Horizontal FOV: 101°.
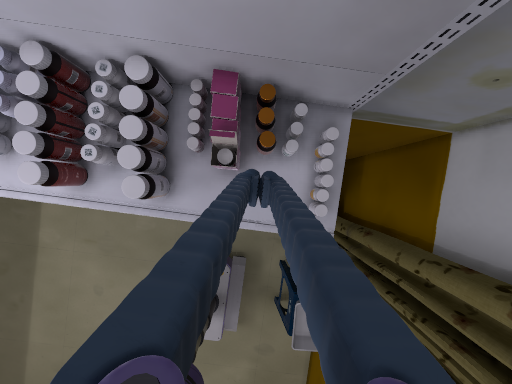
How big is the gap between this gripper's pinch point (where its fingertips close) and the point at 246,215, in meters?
0.253

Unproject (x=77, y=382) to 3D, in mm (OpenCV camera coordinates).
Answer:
(-38, 40, 45)

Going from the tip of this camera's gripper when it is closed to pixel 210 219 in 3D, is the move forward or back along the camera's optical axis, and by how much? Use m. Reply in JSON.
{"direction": "back", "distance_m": 0.168}

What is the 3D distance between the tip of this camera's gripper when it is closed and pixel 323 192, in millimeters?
238

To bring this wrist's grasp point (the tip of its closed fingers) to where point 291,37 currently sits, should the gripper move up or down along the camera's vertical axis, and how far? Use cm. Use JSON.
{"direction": "up", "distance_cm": 22.3}

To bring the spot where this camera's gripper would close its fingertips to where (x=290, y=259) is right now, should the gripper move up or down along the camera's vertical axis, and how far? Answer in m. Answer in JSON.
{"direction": "down", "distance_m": 0.052}

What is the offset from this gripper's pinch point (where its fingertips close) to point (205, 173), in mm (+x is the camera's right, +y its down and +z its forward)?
(-134, -41, 237)

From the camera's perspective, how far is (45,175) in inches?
16.90

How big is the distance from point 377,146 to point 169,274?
120.4cm

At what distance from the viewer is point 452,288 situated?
1.790 feet

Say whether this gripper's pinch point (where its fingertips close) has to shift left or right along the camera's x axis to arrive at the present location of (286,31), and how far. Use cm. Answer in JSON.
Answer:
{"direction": "right", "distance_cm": 3.9}

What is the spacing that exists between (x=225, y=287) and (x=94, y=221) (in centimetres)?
119.1

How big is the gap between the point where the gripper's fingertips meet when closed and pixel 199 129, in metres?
0.263

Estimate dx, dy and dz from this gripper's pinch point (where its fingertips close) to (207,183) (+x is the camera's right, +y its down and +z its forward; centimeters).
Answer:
(-12.9, -1.5, 23.8)

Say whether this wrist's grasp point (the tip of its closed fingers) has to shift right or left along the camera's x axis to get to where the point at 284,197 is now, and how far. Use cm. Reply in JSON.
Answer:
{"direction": "right", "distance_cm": 2.2}

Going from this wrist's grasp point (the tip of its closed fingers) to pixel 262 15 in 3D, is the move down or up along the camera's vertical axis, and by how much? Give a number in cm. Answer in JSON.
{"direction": "up", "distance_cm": 22.8}

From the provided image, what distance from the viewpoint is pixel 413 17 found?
0.834 ft

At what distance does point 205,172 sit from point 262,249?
1.318 meters

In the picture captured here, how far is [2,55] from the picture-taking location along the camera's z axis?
44.0 centimetres

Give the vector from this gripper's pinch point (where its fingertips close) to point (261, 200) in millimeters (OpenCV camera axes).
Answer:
(2, 17, -30)
